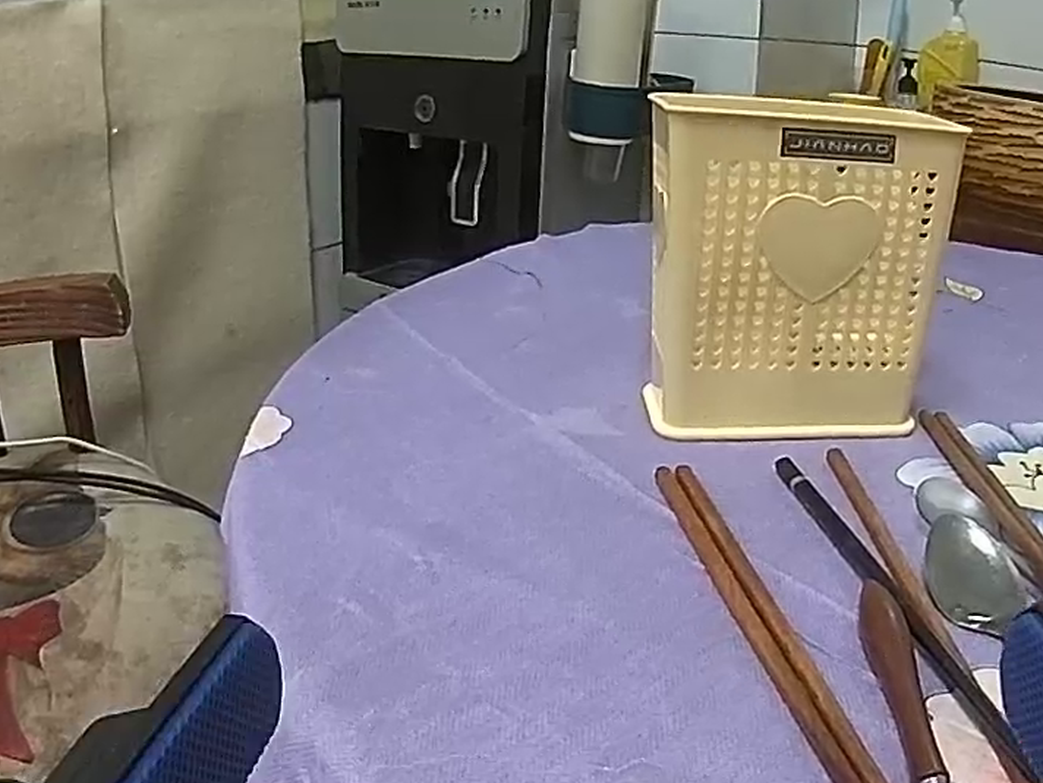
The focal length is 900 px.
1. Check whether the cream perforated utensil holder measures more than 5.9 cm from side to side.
Yes
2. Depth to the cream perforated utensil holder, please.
38.8 cm
